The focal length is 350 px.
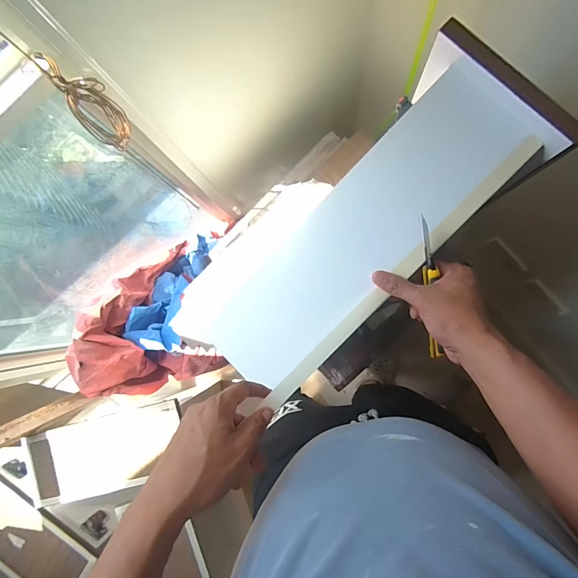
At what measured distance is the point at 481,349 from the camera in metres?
0.341

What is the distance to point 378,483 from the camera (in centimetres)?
26.2

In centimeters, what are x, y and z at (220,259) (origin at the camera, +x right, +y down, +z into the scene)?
(-17.3, -7.2, 87.3)

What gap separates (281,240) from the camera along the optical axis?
881mm

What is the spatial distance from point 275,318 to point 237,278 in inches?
6.03

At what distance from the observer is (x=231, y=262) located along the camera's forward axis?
34.76 inches

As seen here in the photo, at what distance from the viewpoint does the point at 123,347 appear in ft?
3.268

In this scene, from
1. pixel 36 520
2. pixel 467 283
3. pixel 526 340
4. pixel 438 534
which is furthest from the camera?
pixel 526 340

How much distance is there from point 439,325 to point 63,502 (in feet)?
3.693

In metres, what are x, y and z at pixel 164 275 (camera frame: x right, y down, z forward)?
(-0.427, -0.044, 1.183)

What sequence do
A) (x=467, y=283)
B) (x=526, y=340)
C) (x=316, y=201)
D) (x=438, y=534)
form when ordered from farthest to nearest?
(x=526, y=340) > (x=316, y=201) > (x=467, y=283) > (x=438, y=534)

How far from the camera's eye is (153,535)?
0.257 meters

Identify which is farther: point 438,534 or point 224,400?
point 224,400

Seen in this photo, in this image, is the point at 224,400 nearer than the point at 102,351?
Yes

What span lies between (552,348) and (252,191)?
3.759ft

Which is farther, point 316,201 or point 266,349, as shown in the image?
point 266,349

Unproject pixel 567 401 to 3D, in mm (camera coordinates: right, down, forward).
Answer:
(240, 97, 297)

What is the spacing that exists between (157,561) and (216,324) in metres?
0.698

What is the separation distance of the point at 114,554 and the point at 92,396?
88.8cm

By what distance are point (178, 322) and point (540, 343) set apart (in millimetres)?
1221

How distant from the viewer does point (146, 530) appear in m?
0.257

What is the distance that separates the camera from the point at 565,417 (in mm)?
292

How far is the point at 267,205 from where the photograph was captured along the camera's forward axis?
0.849 metres
